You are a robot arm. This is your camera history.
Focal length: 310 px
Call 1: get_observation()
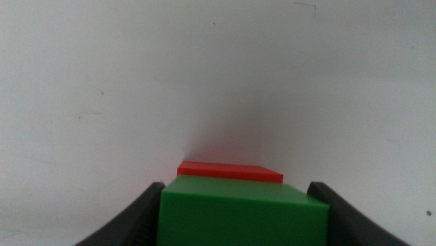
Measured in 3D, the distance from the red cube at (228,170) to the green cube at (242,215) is 8cm.
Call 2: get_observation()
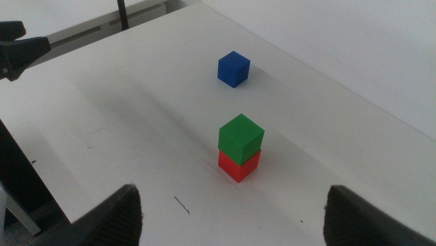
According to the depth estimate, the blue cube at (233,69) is 65cm from the camera.
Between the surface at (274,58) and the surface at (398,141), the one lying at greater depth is the surface at (274,58).
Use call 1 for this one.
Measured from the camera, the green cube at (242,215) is 11cm away.
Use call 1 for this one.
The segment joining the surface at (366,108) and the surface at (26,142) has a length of 21cm.
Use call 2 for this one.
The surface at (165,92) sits 66cm from the camera.
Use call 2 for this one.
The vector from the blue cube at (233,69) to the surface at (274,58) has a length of 15cm.
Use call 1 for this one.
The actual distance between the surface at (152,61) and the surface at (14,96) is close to 8cm.
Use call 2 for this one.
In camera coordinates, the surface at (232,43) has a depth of 79cm.
